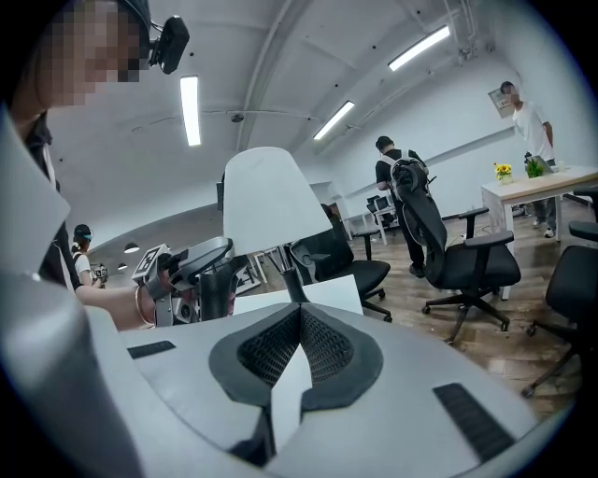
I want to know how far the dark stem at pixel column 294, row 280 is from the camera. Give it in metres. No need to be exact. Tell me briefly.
Estimated at 0.3 metres.
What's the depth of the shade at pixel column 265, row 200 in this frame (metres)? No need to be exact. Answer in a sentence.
It's roughly 0.2 metres from the lens.
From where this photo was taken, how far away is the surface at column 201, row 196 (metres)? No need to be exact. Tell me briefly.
Looks like 3.0 metres.
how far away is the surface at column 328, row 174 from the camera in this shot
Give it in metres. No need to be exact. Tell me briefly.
4.8 metres.
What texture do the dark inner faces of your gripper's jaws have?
They have a fine grid of small raised or recessed cells.
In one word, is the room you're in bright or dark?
Bright
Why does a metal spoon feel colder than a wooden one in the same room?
Metal conducts heat away faster
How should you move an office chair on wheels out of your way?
Push it slowly and gently
